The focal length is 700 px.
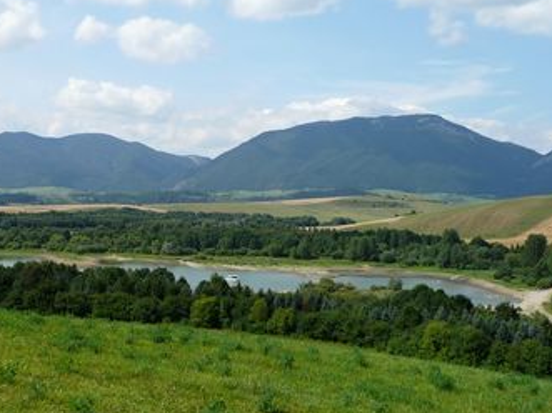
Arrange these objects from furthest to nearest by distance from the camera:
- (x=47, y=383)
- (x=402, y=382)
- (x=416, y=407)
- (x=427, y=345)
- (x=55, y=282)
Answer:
(x=55, y=282) > (x=427, y=345) > (x=402, y=382) > (x=416, y=407) > (x=47, y=383)

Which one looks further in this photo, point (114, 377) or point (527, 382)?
point (527, 382)

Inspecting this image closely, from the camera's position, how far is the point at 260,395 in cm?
1525

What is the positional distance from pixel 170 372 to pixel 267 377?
2.89 m

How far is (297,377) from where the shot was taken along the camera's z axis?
18989mm

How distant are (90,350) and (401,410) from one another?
26.2 feet

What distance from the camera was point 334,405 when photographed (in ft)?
50.2

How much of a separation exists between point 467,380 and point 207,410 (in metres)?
11.5

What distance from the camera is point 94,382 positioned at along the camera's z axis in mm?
14428

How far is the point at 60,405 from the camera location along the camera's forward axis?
12.3m

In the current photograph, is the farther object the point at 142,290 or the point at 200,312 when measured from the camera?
the point at 142,290

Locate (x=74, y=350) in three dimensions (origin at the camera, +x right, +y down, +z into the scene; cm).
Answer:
(-531, 382, 1791)

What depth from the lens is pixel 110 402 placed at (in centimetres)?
1287

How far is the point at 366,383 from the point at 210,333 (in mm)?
9228

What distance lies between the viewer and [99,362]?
16.5 meters

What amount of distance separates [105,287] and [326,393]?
200ft

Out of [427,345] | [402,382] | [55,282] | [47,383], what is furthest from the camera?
[55,282]

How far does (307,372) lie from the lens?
65.0 ft

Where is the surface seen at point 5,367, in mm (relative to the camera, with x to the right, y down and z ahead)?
(-5690, 3411, 14168)

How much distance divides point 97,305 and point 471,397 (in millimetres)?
37246

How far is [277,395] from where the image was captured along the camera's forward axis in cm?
1528

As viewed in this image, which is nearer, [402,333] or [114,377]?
[114,377]

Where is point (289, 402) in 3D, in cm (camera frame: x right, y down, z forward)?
(26, 415, 1491)
